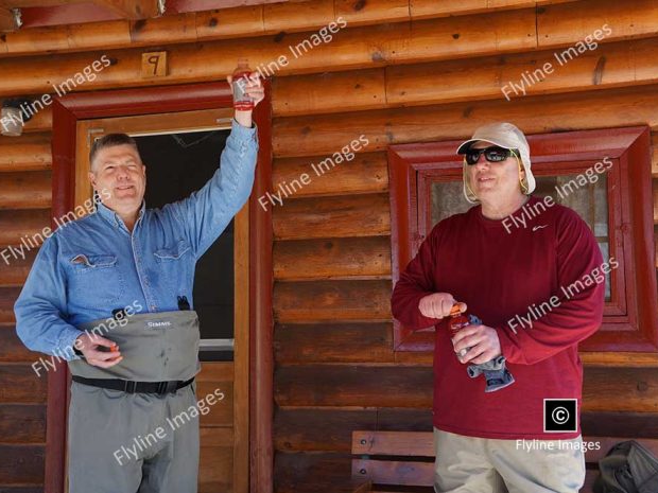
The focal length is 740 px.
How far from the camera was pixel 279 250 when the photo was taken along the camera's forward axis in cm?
416

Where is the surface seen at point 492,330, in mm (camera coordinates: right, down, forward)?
(523, 267, 2384)

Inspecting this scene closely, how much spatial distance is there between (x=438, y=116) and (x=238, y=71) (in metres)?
1.77

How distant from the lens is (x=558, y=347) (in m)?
2.40

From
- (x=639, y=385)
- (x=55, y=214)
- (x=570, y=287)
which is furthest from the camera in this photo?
(x=55, y=214)

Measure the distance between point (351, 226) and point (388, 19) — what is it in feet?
3.69

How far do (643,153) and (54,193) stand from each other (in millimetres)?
3273

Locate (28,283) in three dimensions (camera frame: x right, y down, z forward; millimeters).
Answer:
(-1026, 127, 2512)

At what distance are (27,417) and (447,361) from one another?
2938mm

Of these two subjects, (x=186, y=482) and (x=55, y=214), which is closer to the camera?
(x=186, y=482)

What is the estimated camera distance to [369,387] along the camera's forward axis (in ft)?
13.1

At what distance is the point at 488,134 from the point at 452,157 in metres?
1.31

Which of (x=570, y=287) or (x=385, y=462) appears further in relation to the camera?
(x=385, y=462)

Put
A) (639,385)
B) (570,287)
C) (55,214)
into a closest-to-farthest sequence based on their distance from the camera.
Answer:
(570,287)
(639,385)
(55,214)

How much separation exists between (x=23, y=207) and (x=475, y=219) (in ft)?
9.90

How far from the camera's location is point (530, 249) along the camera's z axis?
2528 millimetres

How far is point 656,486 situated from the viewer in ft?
10.5

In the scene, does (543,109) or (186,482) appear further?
(543,109)

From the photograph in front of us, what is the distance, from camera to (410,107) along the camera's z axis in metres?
4.05

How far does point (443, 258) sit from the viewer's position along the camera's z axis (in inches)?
108

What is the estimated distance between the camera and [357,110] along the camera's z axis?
411 cm

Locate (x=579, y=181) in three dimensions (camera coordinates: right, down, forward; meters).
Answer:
(1.28, -0.33, 3.82)

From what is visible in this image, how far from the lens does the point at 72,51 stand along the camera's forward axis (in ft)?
14.7
